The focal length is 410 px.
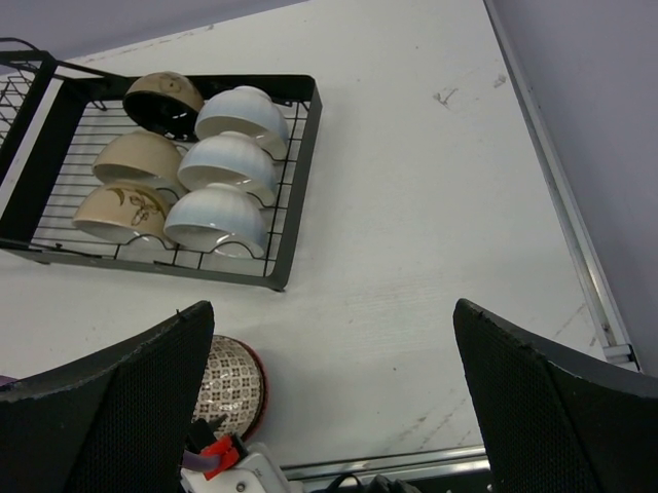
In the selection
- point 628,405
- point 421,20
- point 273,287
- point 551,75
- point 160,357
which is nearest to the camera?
point 628,405

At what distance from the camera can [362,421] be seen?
443mm

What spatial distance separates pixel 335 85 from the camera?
606mm

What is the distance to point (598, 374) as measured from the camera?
0.078 meters

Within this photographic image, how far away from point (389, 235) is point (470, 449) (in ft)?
0.840

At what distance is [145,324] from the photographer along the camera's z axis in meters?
0.526

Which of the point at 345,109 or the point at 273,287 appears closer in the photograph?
the point at 273,287

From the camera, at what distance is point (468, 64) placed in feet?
1.905

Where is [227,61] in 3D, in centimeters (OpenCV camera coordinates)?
(-18.0, -31.6, 66.0)

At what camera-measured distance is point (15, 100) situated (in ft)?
2.328

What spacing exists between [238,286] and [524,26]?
0.548m

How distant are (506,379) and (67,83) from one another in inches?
29.23

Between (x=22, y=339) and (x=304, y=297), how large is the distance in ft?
1.317

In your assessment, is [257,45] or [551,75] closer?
[551,75]

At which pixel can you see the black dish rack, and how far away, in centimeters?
[298, 175], 49.9 centimeters

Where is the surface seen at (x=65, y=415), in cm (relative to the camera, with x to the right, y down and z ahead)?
(-4.6, 2.8, 6.8)

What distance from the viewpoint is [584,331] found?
1.435 ft

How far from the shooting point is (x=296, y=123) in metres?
0.581

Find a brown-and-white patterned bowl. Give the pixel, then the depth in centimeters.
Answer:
(231, 385), 39.9 centimeters
